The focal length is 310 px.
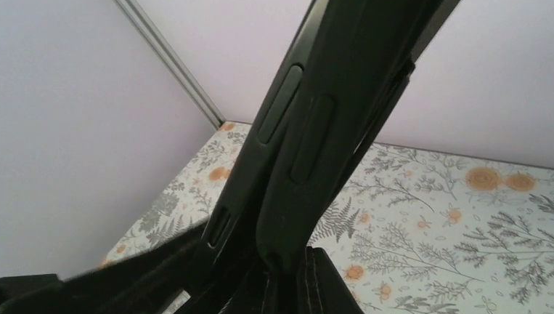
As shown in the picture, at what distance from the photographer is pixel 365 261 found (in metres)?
0.40

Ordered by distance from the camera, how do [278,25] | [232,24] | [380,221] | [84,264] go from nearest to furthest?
[380,221], [278,25], [232,24], [84,264]

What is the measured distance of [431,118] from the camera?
1.400 ft

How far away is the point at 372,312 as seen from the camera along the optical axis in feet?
1.17

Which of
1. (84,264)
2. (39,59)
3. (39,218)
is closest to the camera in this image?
(39,59)

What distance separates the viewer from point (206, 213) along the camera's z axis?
61.4cm

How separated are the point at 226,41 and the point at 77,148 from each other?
38.0 centimetres

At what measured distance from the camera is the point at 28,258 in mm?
619

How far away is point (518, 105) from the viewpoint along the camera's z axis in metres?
0.34

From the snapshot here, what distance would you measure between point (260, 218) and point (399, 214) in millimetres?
394

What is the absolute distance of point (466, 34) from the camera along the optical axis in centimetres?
31.2

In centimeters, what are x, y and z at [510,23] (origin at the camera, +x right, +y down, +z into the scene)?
(21.8, -12.4, 28.1)

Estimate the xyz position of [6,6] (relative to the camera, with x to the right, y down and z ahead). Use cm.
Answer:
(-45.8, -25.3, 53.9)

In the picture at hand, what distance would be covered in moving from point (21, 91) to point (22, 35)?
97 millimetres

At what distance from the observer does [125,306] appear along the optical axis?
9.5 cm

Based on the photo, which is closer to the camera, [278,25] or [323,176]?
[323,176]

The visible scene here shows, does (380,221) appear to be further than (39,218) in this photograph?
No

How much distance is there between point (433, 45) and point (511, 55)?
75 mm

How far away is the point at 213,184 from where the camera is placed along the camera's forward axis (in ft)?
2.20

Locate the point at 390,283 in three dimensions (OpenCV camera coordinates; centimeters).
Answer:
(13.7, 15.2, 36.8)

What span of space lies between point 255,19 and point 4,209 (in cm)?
56.9

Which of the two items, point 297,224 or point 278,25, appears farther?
point 278,25

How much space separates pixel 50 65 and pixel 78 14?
0.375 ft
